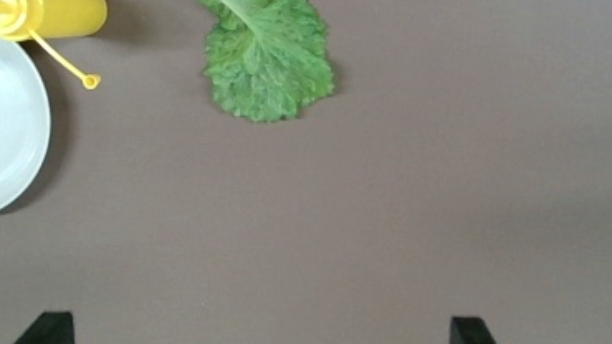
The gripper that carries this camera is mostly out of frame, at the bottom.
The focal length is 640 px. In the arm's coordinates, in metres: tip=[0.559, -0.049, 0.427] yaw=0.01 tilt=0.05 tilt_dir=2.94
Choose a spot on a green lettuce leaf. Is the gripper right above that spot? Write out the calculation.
Green lettuce leaf: at (267, 70)
Where the gripper would land: (318, 114)
Error right in the image ≈ -0.045 m
Error up in the image ≈ 0.042 m
Image right, in the arm's axes = (cos(yaw), sin(yaw)) = (cos(0.01), sin(0.01)) = (1.000, 0.010)
Image up, in the arm's axes = (-sin(yaw), cos(yaw)) = (-0.010, 1.000)
Move = error right × image right + error up × image up = -0.045 × (1.000, 0.010) + 0.042 × (-0.010, 1.000) = (-0.045, 0.042) m
Target = tip + move = (0.559, -0.049) + (-0.045, 0.042) = (0.514, -0.007) m
Distance to move = √((-0.045)² + 0.042²) = 0.062 m
Lined up (within 0.02 m)? 0.062 ≥ 0.02, so no
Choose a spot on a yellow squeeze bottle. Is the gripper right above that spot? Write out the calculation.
Yellow squeeze bottle: at (17, 5)
Where the gripper would land: (318, 114)
Error right in the image ≈ -0.201 m
Error up in the image ≈ 0.096 m
Image right, in the arm's axes = (cos(yaw), sin(yaw)) = (cos(0.01), sin(0.01)) = (1.000, 0.010)
Image up, in the arm's axes = (-sin(yaw), cos(yaw)) = (-0.010, 1.000)
Move = error right × image right + error up × image up = -0.201 × (1.000, 0.010) + 0.096 × (-0.010, 1.000) = (-0.202, 0.094) m
Target = tip + move = (0.559, -0.049) + (-0.202, 0.094) = (0.357, 0.045) m
Distance to move = √((-0.202)² + 0.094²) = 0.223 m
Lined up (within 0.02 m)? 0.223 ≥ 0.02, so no
